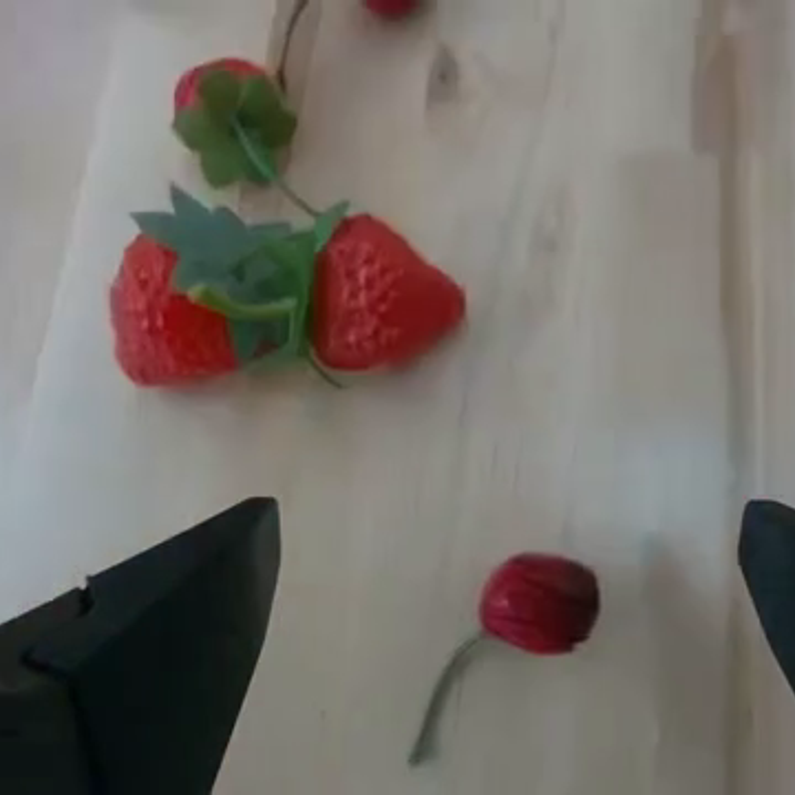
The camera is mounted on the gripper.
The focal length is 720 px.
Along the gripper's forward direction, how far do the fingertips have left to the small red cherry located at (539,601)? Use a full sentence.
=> The approach depth from the fingertips to the small red cherry located at (539,601) is about 1.7 centimetres.
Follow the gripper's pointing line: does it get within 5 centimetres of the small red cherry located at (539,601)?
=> yep
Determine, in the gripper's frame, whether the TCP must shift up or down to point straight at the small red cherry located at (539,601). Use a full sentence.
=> To aim directly at the small red cherry located at (539,601), the end effector must shift, in its own frame, down.
